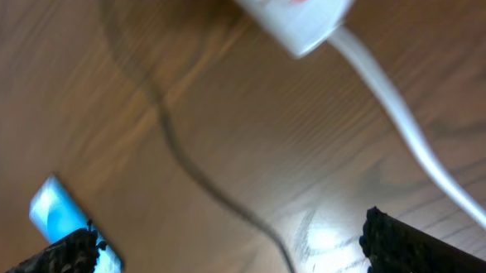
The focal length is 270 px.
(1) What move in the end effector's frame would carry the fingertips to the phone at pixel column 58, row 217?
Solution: 22.3 centimeters left, 17.2 centimeters down and 22.0 centimeters forward
